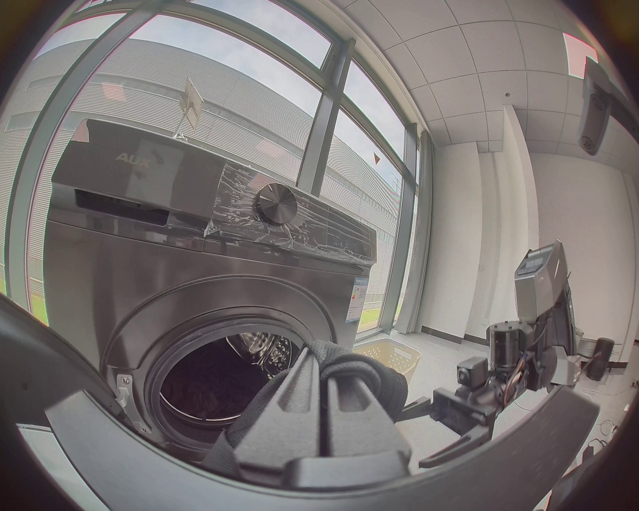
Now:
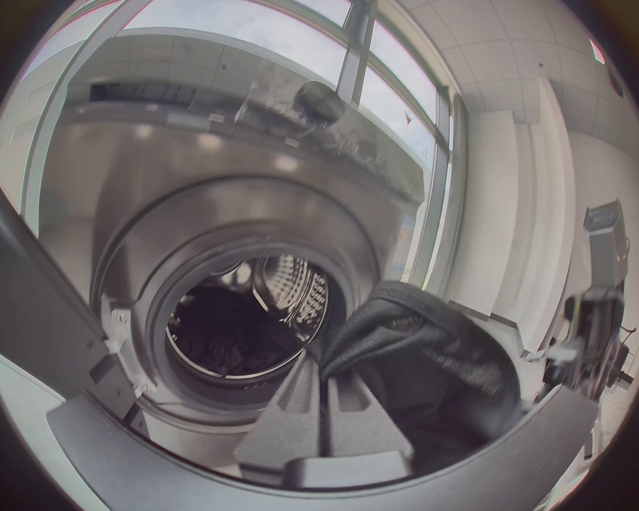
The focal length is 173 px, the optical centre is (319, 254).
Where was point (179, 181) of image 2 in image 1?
[164, 287]
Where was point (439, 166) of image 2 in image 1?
[406, 200]
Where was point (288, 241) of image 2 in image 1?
[252, 322]
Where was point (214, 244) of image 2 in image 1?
[194, 328]
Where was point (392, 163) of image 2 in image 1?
[342, 240]
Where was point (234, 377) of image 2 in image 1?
[212, 420]
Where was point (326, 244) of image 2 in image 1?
[284, 317]
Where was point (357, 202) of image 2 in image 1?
[310, 281]
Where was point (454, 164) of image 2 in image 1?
[420, 197]
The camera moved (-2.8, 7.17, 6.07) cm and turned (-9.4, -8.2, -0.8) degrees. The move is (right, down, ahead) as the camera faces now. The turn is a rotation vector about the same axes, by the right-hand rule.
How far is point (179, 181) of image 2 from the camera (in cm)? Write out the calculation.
Match in image 1: (164, 287)
Lens distortion: too large to triangulate
Depth by eye ≈ 11.9 cm
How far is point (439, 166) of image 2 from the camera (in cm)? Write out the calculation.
Match in image 1: (406, 200)
Lens distortion: too large to triangulate
Depth by eye ≈ 161.6 cm
